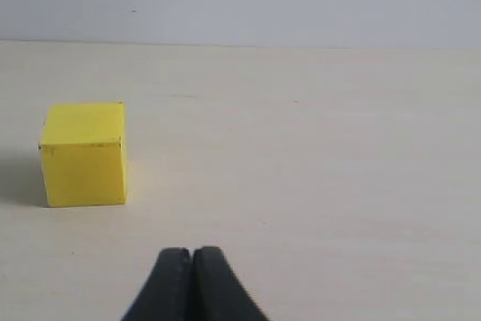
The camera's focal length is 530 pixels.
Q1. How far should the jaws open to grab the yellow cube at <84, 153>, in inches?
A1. 2.3 inches

